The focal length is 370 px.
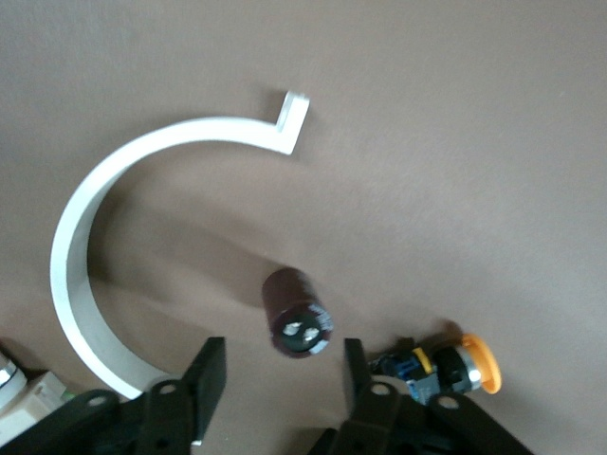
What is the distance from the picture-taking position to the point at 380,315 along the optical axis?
23.2cm

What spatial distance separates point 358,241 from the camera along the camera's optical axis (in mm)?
215

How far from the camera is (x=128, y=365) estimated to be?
196 millimetres

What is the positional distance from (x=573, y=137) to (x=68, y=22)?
276mm

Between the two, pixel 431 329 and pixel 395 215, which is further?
pixel 431 329

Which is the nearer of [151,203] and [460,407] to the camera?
[460,407]

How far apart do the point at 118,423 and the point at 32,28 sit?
0.16 m

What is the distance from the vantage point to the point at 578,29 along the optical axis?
0.20 metres

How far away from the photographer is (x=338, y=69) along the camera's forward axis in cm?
18.5

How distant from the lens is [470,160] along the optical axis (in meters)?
0.21

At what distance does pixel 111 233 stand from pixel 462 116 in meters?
0.20

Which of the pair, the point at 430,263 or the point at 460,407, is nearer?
the point at 460,407

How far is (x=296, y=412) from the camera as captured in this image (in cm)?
24.2

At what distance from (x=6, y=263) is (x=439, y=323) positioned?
25.0 centimetres

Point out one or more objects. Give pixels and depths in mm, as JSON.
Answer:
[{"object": "capacitor", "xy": [297, 312], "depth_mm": 166}]

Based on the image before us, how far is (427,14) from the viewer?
18.6 centimetres

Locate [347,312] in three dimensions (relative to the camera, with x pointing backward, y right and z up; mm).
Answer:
(-227, 25, -50)

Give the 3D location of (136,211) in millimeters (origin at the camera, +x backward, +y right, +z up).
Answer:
(-185, -86, 10)
